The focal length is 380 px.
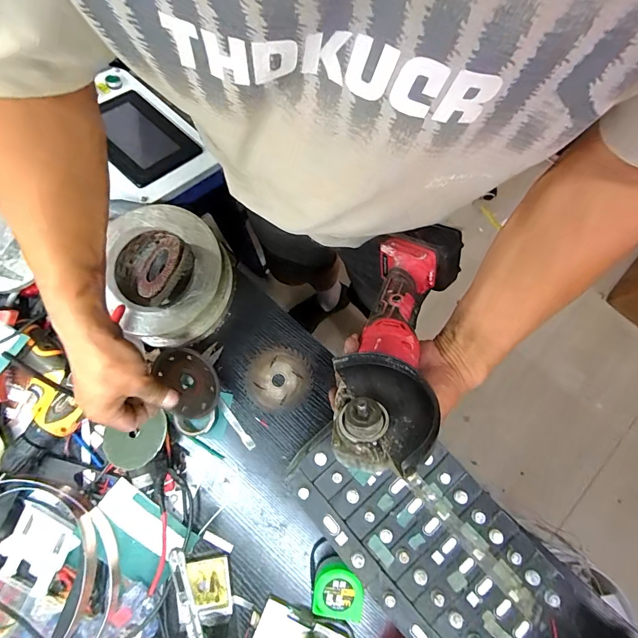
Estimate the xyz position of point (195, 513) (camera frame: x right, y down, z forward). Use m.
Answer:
(-0.176, 0.278, 0.544)

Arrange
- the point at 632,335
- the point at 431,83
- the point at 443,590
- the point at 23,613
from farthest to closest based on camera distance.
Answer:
the point at 632,335, the point at 23,613, the point at 443,590, the point at 431,83

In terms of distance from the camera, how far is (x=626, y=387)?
1276 millimetres

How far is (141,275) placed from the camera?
0.562 meters

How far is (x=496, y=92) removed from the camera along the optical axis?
209mm

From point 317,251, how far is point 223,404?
36.7cm

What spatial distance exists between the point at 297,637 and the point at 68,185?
59.7 centimetres

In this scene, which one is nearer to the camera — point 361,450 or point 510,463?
point 361,450

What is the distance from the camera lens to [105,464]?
21.39 inches

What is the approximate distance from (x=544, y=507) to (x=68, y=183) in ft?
4.904

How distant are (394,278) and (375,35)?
305 millimetres

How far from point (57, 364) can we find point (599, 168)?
26.34 inches

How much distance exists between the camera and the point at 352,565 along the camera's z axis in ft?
1.445

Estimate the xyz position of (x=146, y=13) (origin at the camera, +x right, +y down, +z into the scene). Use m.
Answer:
(-0.099, -0.176, 0.214)

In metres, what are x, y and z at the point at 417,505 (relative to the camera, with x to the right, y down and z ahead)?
(0.117, 0.221, 0.454)

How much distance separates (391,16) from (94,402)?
1.363ft

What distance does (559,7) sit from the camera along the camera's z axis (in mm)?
164

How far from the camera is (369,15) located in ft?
0.637

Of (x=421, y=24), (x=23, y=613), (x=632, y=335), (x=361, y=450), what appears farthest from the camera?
(x=632, y=335)

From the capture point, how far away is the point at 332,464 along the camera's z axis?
17.96 inches

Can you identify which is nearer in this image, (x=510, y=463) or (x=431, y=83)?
(x=431, y=83)

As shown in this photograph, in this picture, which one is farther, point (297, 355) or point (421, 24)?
point (297, 355)

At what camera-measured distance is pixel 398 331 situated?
399 mm
